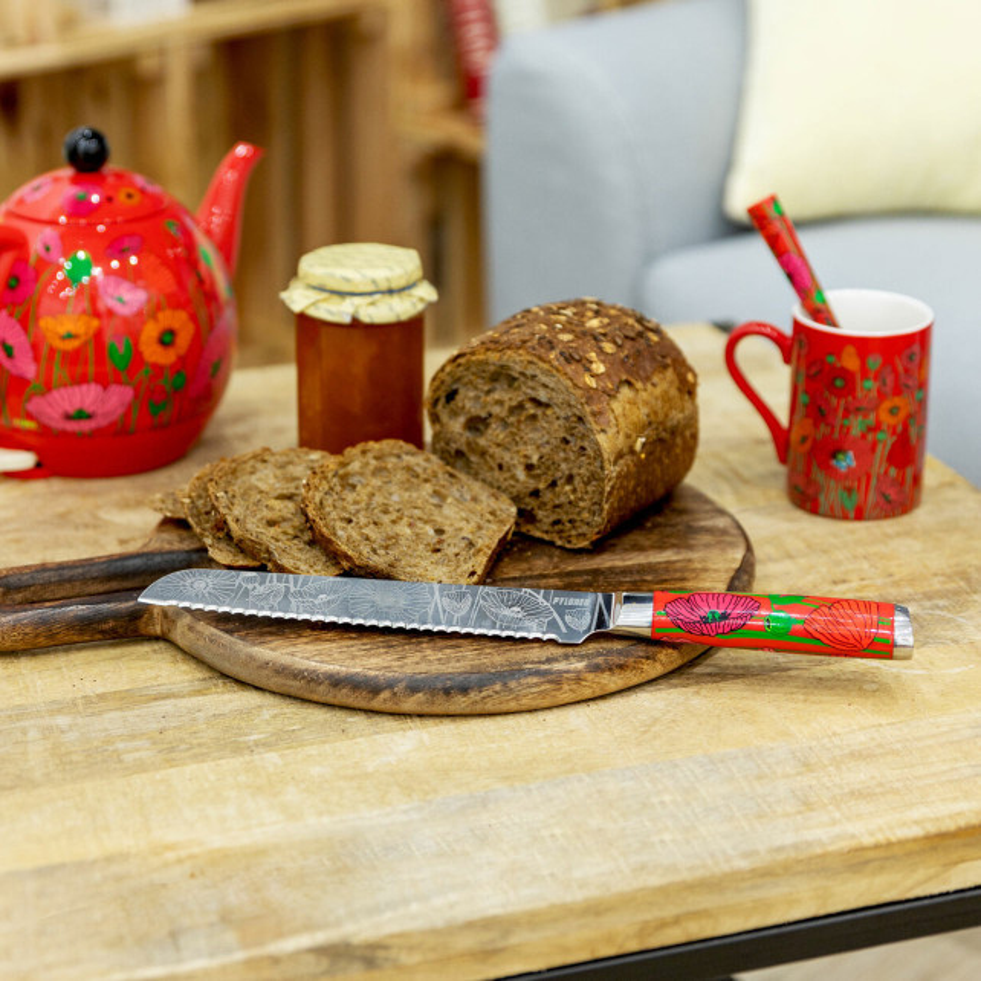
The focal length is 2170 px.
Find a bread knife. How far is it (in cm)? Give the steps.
Position in the image: (555, 611)
Endpoints: (145, 593), (909, 630)
Apparent span = sqrt((909 - 145)^2 + (630 - 593)^2) = 765 px
Actual span: about 32.8 cm
Depth = focal length * actual span / apparent span = 2170 * 32.8 / 765 = 93.0 cm
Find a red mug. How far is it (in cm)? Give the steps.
Position in the image: (851, 402)
Endpoints: (848, 289), (851, 518)
Apparent span = sqrt((851 - 848)^2 + (518 - 289)^2) = 229 px
Actual span: about 11.3 cm
Depth = focal length * actual span / apparent span = 2170 * 11.3 / 229 = 107.1 cm
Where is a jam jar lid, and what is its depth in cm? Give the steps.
Position in the image: (359, 284)
Endpoints: (280, 294), (430, 284)
Apparent span = sqrt((430 - 280)^2 + (294 - 284)^2) = 150 px
Actual span: about 7.3 cm
Depth = focal length * actual span / apparent span = 2170 * 7.3 / 150 = 105.6 cm
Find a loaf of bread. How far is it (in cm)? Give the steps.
Position in the image: (570, 416)
Endpoints: (427, 407), (696, 425)
Apparent span = sqrt((696 - 427)^2 + (425 - 407)^2) = 270 px
Actual span: about 12.8 cm
Depth = focal length * actual span / apparent span = 2170 * 12.8 / 270 = 102.9 cm
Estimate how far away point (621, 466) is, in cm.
101.0
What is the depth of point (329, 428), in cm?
108.9
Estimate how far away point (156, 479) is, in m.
1.11
